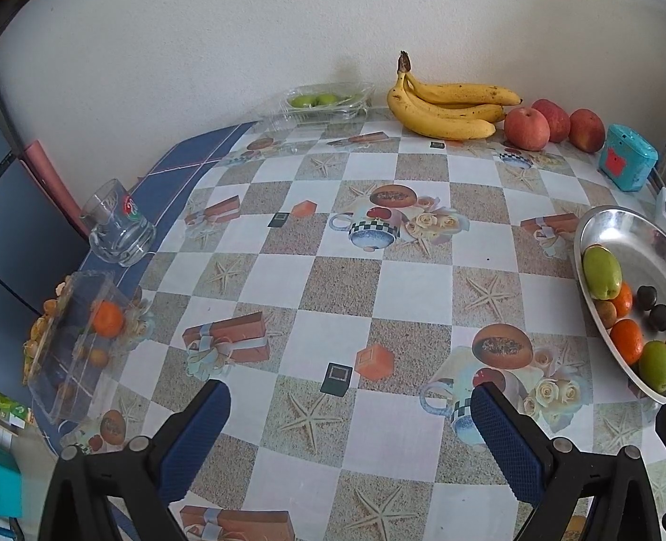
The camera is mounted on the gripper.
The spot at (438, 492) — depth?
a) 0.146 m
b) 0.069 m
a)
Say which is nearer to the lens: the spot at (193, 194) or the spot at (372, 301).
a) the spot at (372, 301)
b) the spot at (193, 194)
a)
ok so the spot at (273, 110) and the spot at (106, 391), which one is further away from the camera in this shot
a) the spot at (106, 391)
b) the spot at (273, 110)
b)
Which object, the spot at (364, 366) or the spot at (480, 131), has more distance to the camera?
a) the spot at (364, 366)
b) the spot at (480, 131)
b)
How far is the spot at (106, 391) located from the spot at (372, 301)?
a) 0.475 m
b) 0.329 m
b)
